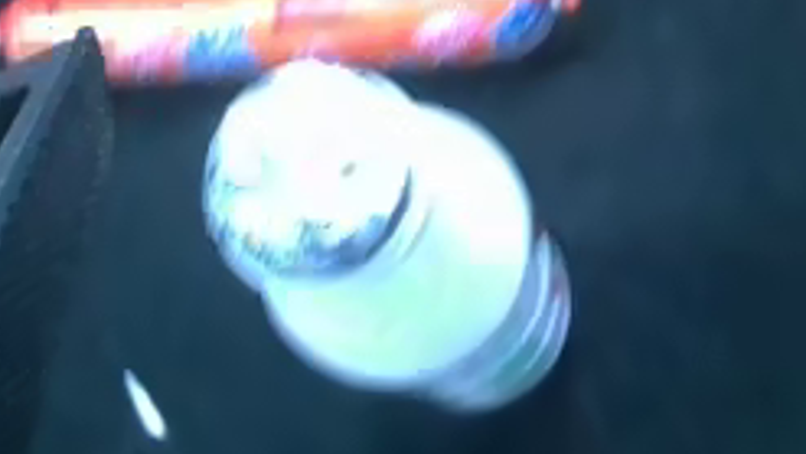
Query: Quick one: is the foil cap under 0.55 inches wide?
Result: No
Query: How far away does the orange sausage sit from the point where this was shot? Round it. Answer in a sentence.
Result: From the viewpoint of this photo, the orange sausage is 11 inches away.
